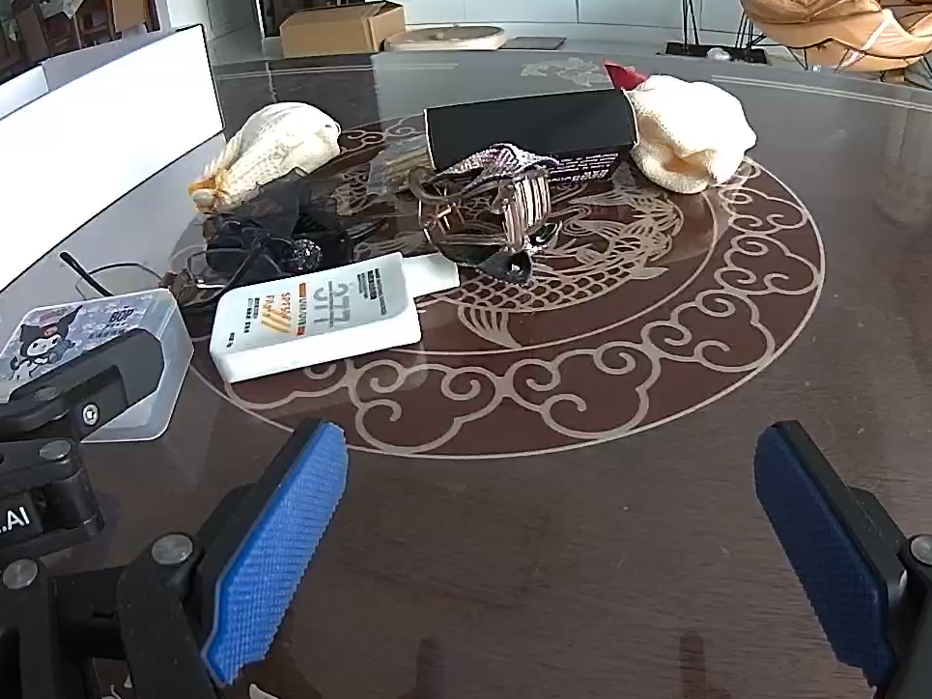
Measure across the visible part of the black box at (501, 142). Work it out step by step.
True size: about 10.3 cm
Opposite edges: (429, 150), (635, 130)
Size in pixels = sqrt((635 - 429)^2 + (150 - 130)^2) = 207 px
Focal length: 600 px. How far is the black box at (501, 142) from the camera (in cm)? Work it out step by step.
Depth = focal length * true size / size in pixels = 600 * 10.3 / 207 = 29.9 cm
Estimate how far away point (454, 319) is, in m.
0.245
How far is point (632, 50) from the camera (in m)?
2.662
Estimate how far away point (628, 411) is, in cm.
19.9
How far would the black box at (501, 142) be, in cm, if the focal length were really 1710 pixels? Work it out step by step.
Depth = focal length * true size / size in pixels = 1710 * 10.3 / 207 = 85.1 cm
